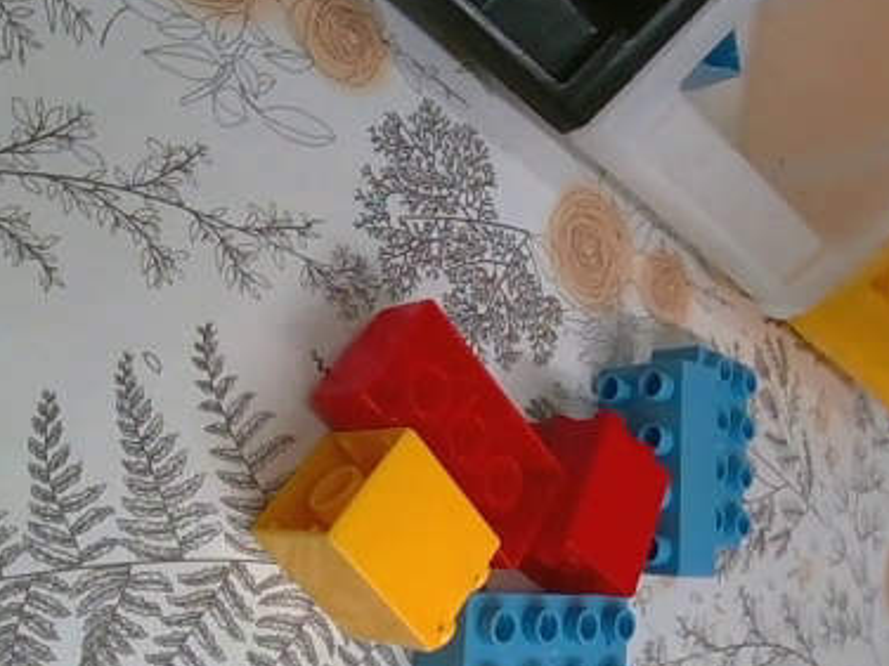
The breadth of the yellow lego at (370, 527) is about 4.9 cm.
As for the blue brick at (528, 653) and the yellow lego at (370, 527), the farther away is the blue brick.
